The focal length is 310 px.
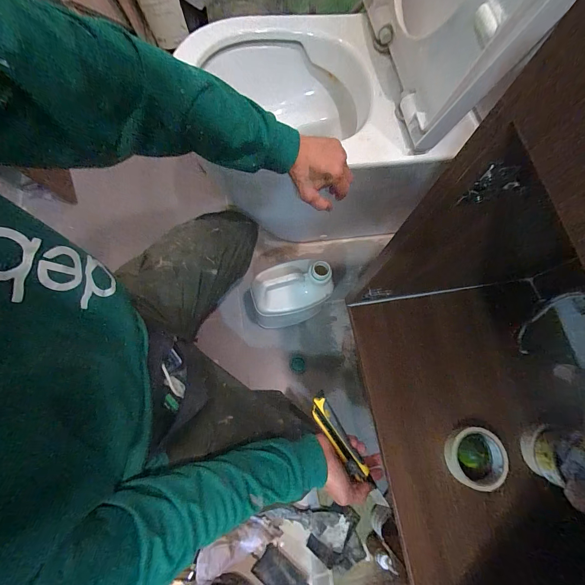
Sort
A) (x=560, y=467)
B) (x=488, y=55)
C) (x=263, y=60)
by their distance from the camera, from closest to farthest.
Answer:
(x=488, y=55) → (x=560, y=467) → (x=263, y=60)

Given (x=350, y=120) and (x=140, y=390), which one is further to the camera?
(x=350, y=120)

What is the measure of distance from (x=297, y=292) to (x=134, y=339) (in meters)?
0.330

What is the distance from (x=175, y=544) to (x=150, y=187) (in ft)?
2.866

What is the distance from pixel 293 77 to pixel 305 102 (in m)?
0.058

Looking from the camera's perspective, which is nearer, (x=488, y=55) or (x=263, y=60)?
(x=488, y=55)

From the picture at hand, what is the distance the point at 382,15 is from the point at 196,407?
82.3cm

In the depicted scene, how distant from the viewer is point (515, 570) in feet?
1.651

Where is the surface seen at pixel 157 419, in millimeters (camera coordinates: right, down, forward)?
(-202, 190, 461)

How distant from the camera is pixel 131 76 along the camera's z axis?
0.312m

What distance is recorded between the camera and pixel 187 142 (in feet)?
1.339

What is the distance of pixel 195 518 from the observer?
358mm

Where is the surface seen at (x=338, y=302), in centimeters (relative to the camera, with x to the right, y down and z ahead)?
(13.2, 2.8, 88.3)

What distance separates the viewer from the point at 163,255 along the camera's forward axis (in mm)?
594

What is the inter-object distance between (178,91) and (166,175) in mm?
595

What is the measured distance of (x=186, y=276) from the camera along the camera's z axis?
0.608 m

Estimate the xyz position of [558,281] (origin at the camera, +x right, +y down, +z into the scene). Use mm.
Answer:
(521, -22, 602)

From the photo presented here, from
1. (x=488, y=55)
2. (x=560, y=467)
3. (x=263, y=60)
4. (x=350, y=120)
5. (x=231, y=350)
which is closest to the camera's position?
(x=488, y=55)

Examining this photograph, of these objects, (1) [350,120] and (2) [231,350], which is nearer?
(1) [350,120]

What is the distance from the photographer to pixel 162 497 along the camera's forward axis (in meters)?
0.360

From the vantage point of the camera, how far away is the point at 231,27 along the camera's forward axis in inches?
24.71

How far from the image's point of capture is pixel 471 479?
51.4cm

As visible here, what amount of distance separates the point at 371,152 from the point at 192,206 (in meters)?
0.610
